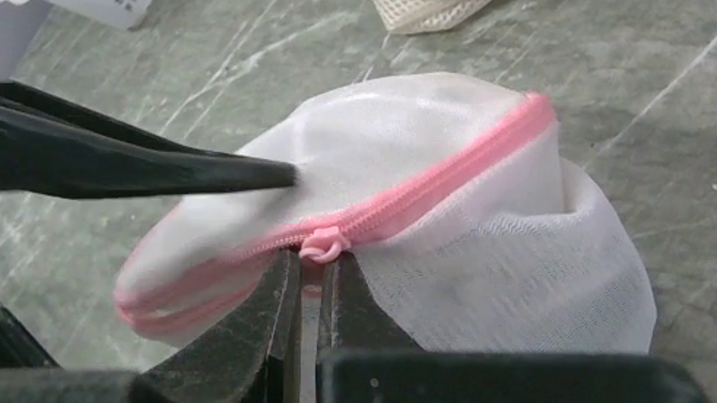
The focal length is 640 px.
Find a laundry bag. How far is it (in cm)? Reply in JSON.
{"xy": [440, 189], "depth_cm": 14.6}
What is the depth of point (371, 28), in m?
0.42
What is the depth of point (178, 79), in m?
0.52
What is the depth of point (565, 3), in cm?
34.2
